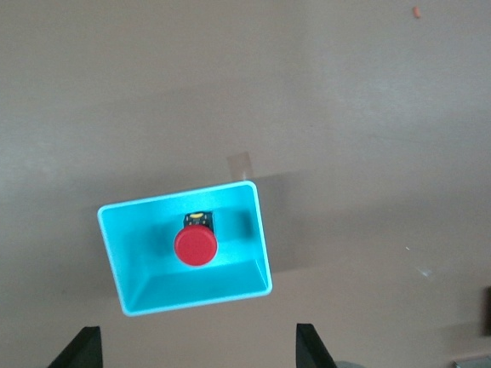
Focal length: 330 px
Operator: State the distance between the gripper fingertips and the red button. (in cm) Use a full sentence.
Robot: The gap between the jaw tips and the red button is about 13.1 cm.
